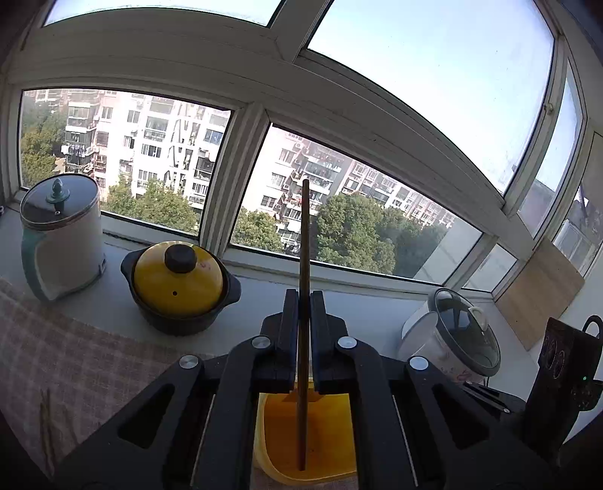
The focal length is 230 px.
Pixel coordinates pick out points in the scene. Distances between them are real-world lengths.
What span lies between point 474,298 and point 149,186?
4.639 ft

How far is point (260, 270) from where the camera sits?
526 mm

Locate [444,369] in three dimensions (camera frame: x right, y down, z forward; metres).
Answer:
(0.279, 0.259, 0.339)

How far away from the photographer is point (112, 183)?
1.198ft

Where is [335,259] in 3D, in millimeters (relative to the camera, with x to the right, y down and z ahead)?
(89, 59, 614)

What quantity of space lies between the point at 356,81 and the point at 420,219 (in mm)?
411

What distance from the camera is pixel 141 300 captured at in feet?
0.845

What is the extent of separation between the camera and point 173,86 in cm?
26.6

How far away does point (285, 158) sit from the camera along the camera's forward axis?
42.5cm

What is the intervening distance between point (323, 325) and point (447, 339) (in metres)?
0.401

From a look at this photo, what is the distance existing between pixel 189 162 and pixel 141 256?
0.198 meters

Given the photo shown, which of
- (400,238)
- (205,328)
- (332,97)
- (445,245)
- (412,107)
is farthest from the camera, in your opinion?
(445,245)

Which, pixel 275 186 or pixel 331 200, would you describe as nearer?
pixel 275 186

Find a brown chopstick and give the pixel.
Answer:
(303,241)

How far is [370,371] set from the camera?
60mm

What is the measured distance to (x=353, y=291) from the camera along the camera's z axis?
2.013ft

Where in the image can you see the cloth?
(75, 362)

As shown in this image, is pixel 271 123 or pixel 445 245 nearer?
pixel 271 123

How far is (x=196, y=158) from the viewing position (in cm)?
38.7
